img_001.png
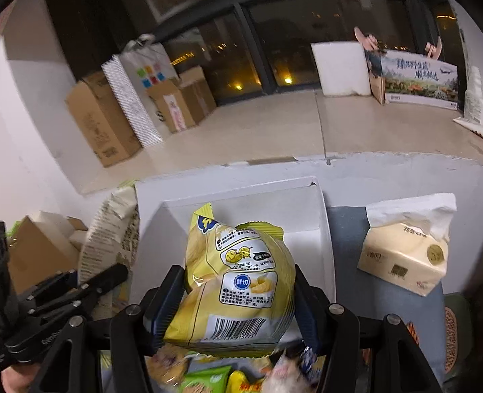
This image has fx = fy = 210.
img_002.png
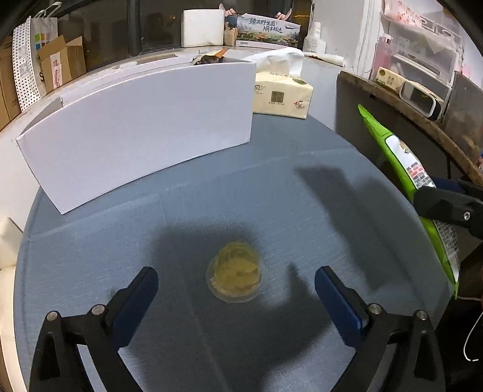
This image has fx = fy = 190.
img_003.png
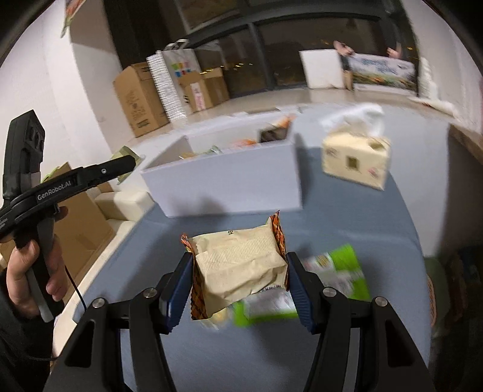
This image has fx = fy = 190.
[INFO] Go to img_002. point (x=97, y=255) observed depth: 140 millimeters
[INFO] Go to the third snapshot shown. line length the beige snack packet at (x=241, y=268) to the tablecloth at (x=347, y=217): 220 millimeters
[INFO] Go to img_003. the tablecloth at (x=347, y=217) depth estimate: 254 millimeters
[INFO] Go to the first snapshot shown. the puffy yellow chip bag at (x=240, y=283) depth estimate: 81 millimeters
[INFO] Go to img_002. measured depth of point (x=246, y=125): 255 millimeters
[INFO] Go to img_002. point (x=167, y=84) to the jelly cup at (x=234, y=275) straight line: 187 millimeters
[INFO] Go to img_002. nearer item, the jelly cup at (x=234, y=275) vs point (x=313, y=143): the jelly cup at (x=234, y=275)
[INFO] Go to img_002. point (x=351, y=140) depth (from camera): 794 millimeters
